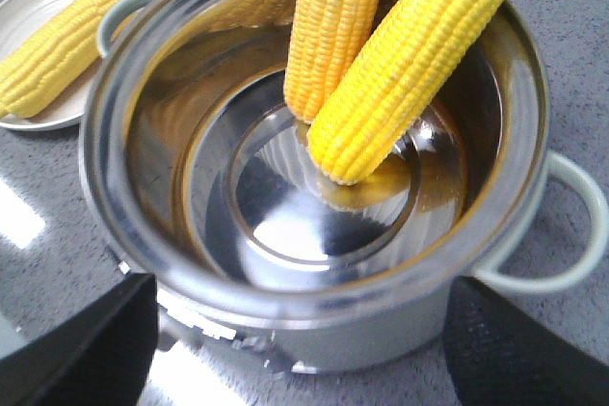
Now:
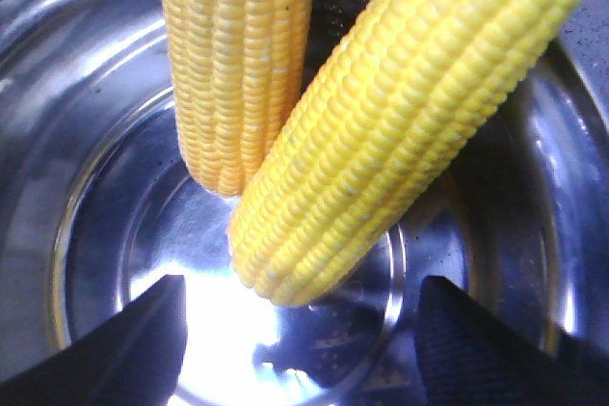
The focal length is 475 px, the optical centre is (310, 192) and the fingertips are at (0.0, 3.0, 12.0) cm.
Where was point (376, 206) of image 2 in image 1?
[406, 90]
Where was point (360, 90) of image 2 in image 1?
[406, 17]
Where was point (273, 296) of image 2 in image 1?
[334, 166]
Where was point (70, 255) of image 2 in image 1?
[203, 147]
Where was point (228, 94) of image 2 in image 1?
[329, 33]
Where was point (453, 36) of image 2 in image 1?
out of view
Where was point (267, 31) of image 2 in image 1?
out of view
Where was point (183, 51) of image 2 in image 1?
[308, 7]
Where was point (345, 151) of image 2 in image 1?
[393, 52]
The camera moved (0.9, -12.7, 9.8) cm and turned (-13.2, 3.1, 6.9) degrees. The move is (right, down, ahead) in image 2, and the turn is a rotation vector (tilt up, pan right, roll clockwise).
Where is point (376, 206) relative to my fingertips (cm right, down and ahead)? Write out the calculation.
Match in image 1: (406, 90)
Lens distortion: small
Corrected for the turn = (406, 90) rotated by (13.2, -3.1, -6.9) degrees = (366, -41)
Disparity in y = -41 - 206 = -247 px
Pixels from centre = -41 - 192 = -233 px
Depth = (focal length · move down - pixels from centre · move ahead) / disparity = (475 · (-12.7) - (-233) · 9.8) / (-247) = (-6032.5 - (-2283.4)) / (-247) = -3749.1 / (-247) = 15.2 cm
Right of the camera = (x - centre x) · depth / focal length = (376 - 310) · 15.2 / 475 = 2.1 cm
Down from the camera = (y - centre y) · depth / focal length = (206 - 192) · 15.2 / 475 = 0.4 cm
From the fingertips = (right, down, depth) - fingertips = (2.1, 0.4, 15.2) - (0.0, 3.0, 12.0) = (2.1, -2.6, 3.2) cm
Would closing now pinch that exact spot? no
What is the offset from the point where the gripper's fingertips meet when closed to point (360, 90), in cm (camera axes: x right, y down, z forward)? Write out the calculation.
Match in image 1: (406, 17)
Lens distortion: small
Corrected for the turn = (406, 17) rotated by (13.2, -3.1, -6.9) degrees = (359, -129)
Disparity in y = -129 - 90 = -219 px
Pixels from centre = -129 - 192 = -321 px
Depth = (focal length · move down - pixels from centre · move ahead) / disparity = (475 · (-12.7) - (-321) · 9.8) / (-219) = (-6032.5 - (-3145.8)) / (-219) = -2886.7 / (-219) = 13.2 cm
Right of the camera = (x - centre x) · depth / focal length = (360 - 310) · 13.2 / 475 = 1.4 cm
Down from the camera = (y - centre y) · depth / focal length = (90 - 192) · 13.2 / 475 = -2.8 cm
From the fingertips = (right, down, depth) - fingertips = (1.4, -2.8, 13.2) - (0.0, 3.0, 12.0) = (1.4, -5.8, 1.2) cm
Would closing now pinch that exact spot? no
